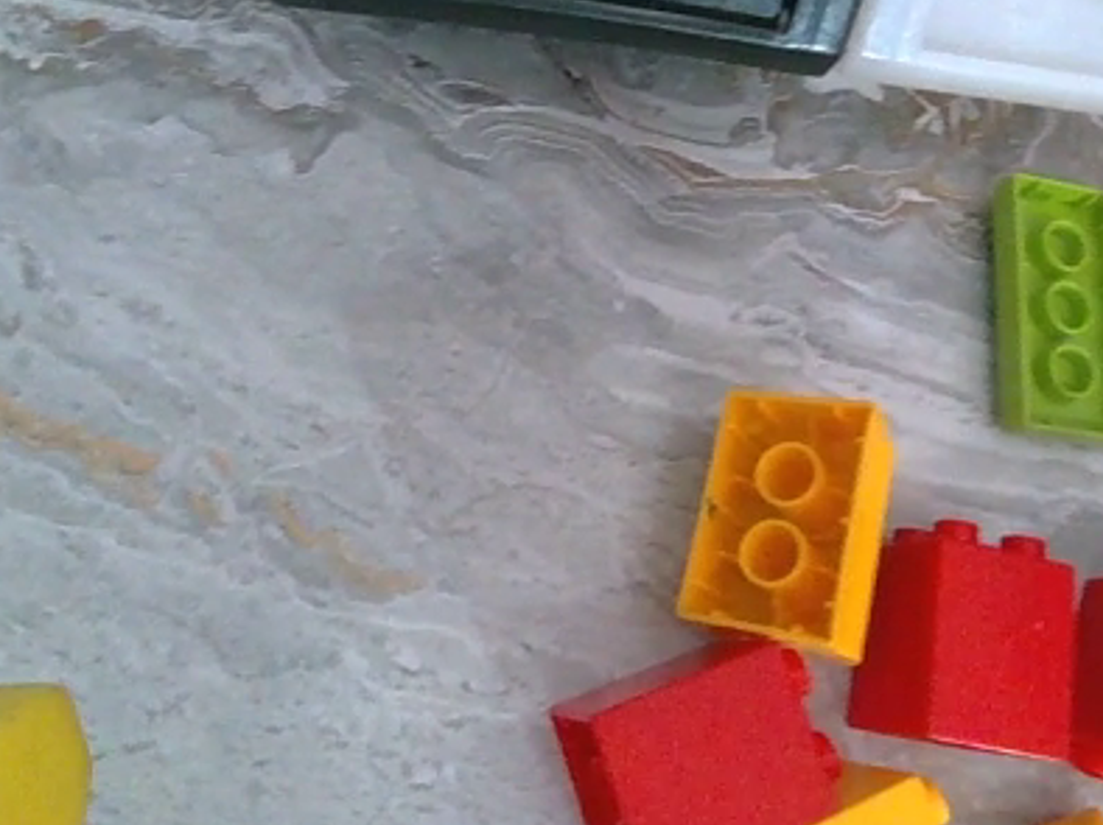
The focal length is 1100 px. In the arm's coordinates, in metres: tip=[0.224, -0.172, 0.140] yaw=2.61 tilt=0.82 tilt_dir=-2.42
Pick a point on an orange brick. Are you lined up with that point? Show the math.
Orange brick: at (785, 518)
Spot straight below the gripper: (422, 722)
Error right in the image ≈ 0.067 m
Error up in the image ≈ 0.038 m
Image right, in the arm's axes = (cos(yaw), sin(yaw)) = (cos(2.61), sin(2.61)) = (-0.862, 0.507)
Image up, in the arm's axes = (-sin(yaw), cos(yaw)) = (-0.507, -0.862)
Move = error right * image right + error up * image up = 0.067 * (-0.862, 0.507) + 0.038 * (-0.507, -0.862) = (-0.077, 0.001) m
Target = tip + move = (0.224, -0.172) + (-0.077, 0.001) = (0.147, -0.171) m
Length of the move = sqrt((-0.077)^2 + 0.001^2) = 0.077 m
Lined up (within 0.02 m)? 0.077 >= 0.02, so no
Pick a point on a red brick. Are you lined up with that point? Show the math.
Red brick: at (692, 762)
Spot straight below the gripper: (422, 722)
Error right in the image ≈ 0.042 m
Error up in the image ≈ -0.007 m
Image right, in the arm's axes = (cos(yaw), sin(yaw)) = (cos(2.61), sin(2.61)) = (-0.862, 0.507)
Image up, in the arm's axes = (-sin(yaw), cos(yaw)) = (-0.507, -0.862)
Move = error right * image right + error up * image up = 0.042 * (-0.862, 0.507) + (-0.007) * (-0.507, -0.862) = (-0.033, 0.027) m
Target = tip + move = (0.224, -0.172) + (-0.033, 0.027) = (0.191, -0.145) m
Length of the move = sqrt((-0.033)^2 + 0.027^2) = 0.043 m
Lined up (within 0.02 m)? 0.043 >= 0.02, so no
